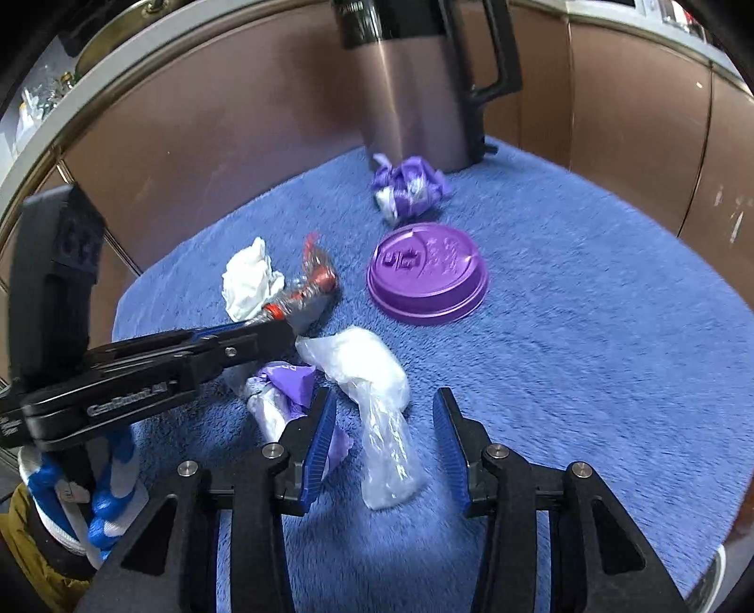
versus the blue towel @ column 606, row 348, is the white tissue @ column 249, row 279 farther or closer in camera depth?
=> farther
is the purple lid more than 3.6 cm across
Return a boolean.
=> True
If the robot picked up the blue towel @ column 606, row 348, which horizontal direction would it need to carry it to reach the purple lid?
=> left
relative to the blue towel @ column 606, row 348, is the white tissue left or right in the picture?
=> left
